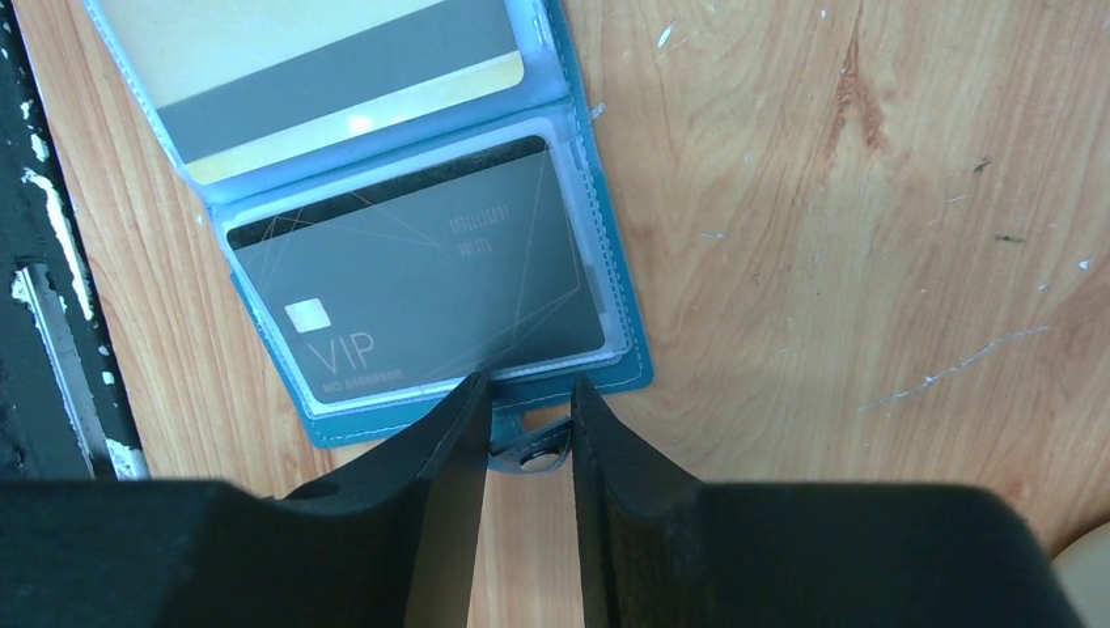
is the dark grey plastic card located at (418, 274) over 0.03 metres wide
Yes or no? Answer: Yes.
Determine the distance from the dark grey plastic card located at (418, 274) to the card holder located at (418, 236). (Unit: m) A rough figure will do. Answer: 0.01
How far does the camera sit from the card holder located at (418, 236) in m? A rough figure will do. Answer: 0.13
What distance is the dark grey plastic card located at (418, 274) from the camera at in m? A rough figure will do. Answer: 0.14
